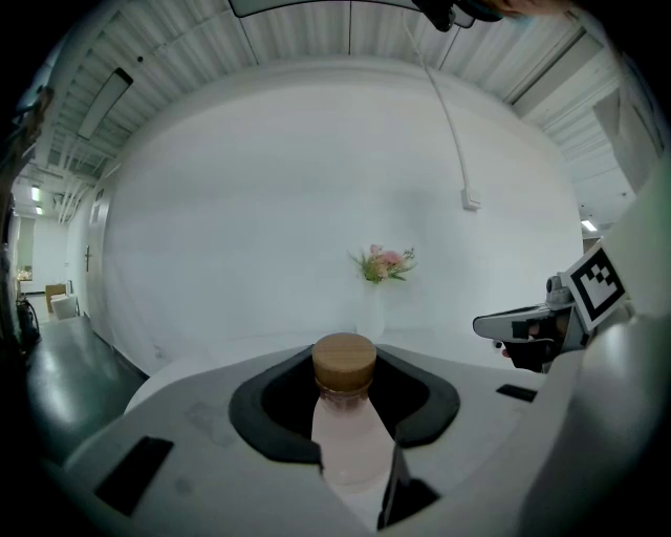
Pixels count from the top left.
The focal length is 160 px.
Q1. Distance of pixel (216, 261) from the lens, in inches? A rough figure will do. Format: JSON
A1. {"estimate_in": 23}

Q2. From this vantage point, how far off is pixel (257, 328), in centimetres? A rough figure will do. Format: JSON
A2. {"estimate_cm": 58}

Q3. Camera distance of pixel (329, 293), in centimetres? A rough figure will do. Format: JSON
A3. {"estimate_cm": 58}

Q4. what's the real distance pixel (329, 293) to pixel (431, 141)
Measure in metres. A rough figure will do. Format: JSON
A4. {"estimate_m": 0.84}

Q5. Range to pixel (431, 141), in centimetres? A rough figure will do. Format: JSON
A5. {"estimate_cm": 57}

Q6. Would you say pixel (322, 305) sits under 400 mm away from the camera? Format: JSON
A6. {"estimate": false}

